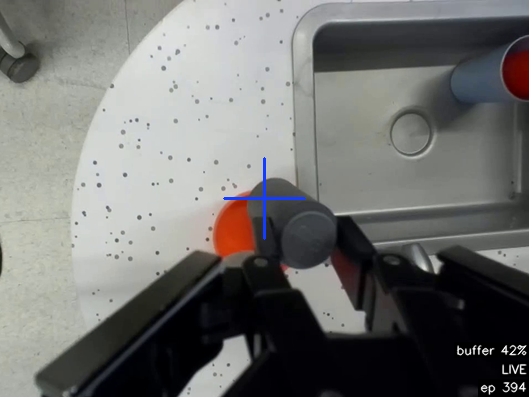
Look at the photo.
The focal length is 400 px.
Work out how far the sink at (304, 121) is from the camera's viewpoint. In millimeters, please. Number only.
289
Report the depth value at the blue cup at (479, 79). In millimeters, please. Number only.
342
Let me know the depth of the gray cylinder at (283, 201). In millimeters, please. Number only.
176
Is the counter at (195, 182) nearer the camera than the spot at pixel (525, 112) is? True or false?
true
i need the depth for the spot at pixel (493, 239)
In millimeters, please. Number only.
327
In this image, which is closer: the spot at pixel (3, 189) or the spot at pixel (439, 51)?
spot at pixel (439, 51)
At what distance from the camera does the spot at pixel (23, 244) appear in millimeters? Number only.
802
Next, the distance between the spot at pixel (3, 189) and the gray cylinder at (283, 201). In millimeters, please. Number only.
808
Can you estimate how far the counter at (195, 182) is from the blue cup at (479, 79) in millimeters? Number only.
246
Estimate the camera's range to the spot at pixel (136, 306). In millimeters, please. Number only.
101
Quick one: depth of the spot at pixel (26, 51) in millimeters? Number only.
711
